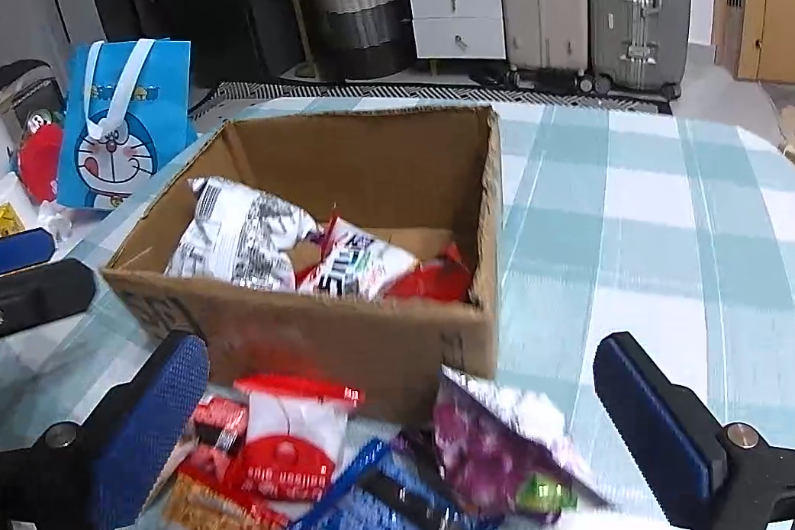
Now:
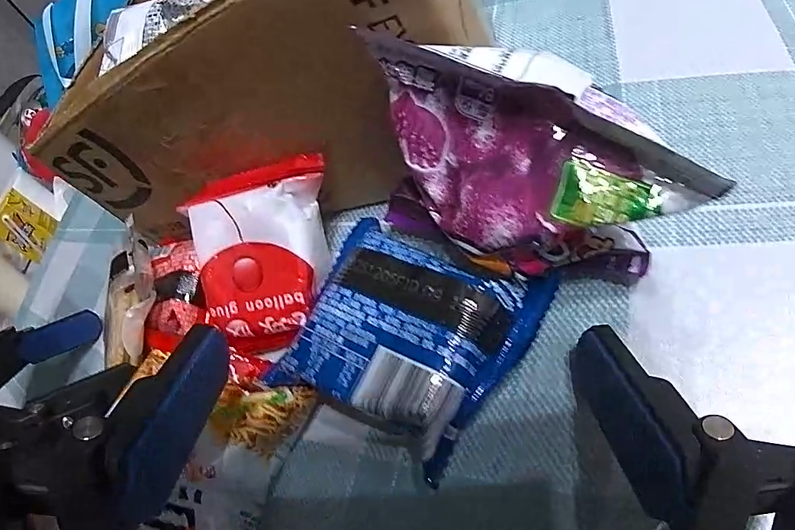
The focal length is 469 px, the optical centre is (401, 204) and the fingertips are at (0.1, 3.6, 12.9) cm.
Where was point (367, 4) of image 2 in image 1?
[449, 345]
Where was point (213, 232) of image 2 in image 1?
[268, 421]
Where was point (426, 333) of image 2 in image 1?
out of view
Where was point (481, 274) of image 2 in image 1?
[458, 507]
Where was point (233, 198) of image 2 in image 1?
[290, 401]
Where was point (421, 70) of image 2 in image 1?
[466, 397]
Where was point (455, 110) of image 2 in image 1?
[477, 422]
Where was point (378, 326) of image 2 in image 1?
[388, 526]
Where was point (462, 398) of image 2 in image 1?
out of view
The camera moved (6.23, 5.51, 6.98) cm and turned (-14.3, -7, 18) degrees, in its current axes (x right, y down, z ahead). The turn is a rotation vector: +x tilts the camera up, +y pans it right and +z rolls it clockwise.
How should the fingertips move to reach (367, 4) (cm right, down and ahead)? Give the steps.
Same point in image 1: (449, 345)
Lens distortion: too large to triangulate
Depth ≈ 12.4 cm
Right of the camera ≈ -1.0 cm
Down from the camera ≈ -5.7 cm
From the fingertips = (right, down, depth) - fingertips = (-1.0, -5.7, 12.4) - (0.1, 3.6, 12.9) = (-1.1, -9.3, -0.5) cm
Would closing now pinch that exact spot? no
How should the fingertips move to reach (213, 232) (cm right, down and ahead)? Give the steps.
Same point in image 1: (268, 421)
Lens distortion: significant, but it mostly cancels in the depth
Without the rotation = (268, 421) rotated by (14.3, 7, -18) degrees = (384, 308)
Shift in x = 384 - 213 = 171 px
Pixels from centre = 384 - 401 = -17 px
Depth = (focal length · move right - pixels from centre · move ahead) / shift = (469 · 6.23 - (-17) · 6.98) / 171 = (2921.87 - (-118.66)) / 171 = 3040.53 / 171 = 17.8 cm
Right of the camera ≈ -7.6 cm
Down from the camera ≈ 1.1 cm
From the fingertips = (right, down, depth) - fingertips = (-7.6, 1.1, 17.8) - (0.1, 3.6, 12.9) = (-7.7, -2.5, 4.9) cm
Would closing now pinch that exact spot? no
